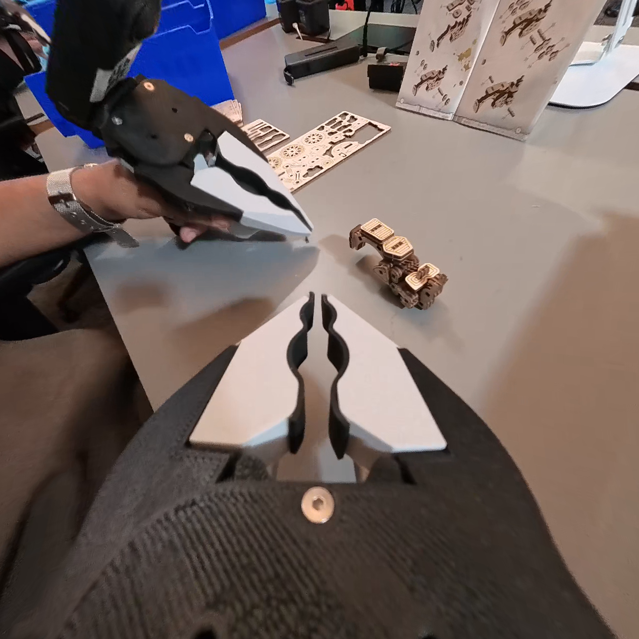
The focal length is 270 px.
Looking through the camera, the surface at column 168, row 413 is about 7.1 centimetres away.
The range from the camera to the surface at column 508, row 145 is 28.7 centimetres.
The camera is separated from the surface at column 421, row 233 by 24.3 centimetres.
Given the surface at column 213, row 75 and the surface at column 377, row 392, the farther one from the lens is the surface at column 213, row 75.
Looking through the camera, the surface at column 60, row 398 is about 17.8 centimetres away.
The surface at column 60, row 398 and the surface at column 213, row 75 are 50.7 centimetres apart.
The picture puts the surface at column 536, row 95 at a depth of 26.2 centimetres.
